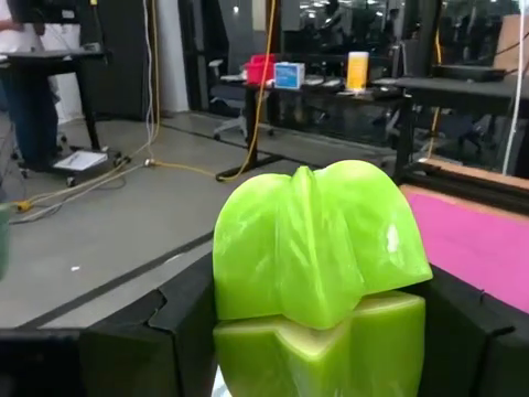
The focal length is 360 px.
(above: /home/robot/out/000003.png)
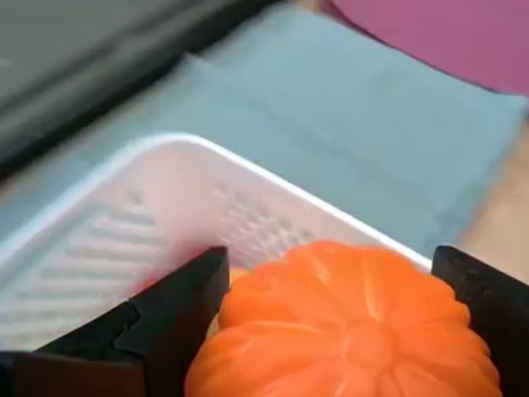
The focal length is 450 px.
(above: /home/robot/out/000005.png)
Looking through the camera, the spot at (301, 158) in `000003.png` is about 11 ft away.
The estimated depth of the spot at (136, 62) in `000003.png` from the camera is 14 ft.
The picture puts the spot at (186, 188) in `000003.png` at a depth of 9 ft.
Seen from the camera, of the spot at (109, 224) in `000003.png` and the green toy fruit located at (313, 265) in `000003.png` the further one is the spot at (109, 224) in `000003.png`.
